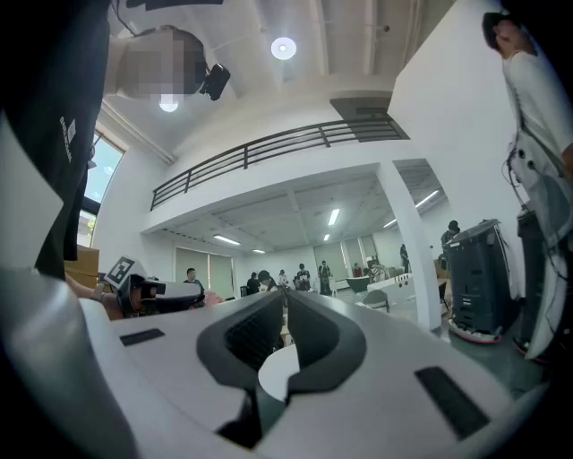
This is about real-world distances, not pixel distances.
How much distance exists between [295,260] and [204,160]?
4951 millimetres

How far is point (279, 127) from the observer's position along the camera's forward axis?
256.1cm

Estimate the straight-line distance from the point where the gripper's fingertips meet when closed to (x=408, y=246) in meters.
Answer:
2.044

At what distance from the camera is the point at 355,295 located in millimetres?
4452

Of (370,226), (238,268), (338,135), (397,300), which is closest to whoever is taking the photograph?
(338,135)

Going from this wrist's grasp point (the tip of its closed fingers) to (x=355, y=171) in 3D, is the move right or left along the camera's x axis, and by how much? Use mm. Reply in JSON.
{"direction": "right", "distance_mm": 1014}

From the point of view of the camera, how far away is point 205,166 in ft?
8.659

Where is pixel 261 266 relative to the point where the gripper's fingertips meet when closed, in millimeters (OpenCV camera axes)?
(-1179, 1781, 5871)

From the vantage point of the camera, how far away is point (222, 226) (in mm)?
3407

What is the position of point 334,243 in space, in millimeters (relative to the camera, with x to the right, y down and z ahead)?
(2105, 760, 5902)

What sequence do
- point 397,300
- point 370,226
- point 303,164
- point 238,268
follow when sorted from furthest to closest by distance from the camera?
point 238,268, point 370,226, point 397,300, point 303,164

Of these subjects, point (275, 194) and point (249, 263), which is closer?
point (275, 194)

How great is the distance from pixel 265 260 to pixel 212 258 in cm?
230.5

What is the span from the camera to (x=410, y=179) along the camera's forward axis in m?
2.514

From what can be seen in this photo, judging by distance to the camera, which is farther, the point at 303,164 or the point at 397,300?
the point at 397,300

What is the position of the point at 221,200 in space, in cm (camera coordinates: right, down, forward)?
(-105.2, -41.7, 200.2)

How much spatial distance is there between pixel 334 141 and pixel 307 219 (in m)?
2.308

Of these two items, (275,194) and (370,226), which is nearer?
(275,194)

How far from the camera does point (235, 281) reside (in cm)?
596.3

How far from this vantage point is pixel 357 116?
339.6cm

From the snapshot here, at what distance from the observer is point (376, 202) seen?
11.446ft

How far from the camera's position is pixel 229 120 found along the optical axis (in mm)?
2880

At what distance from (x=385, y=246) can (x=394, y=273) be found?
128.0cm

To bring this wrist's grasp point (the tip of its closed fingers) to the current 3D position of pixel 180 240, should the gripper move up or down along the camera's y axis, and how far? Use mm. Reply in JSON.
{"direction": "down", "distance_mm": 408}

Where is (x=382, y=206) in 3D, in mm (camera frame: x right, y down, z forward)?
(3075, -646, 3837)

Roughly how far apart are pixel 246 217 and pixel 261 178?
1606mm

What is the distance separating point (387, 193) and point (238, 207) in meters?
2.740
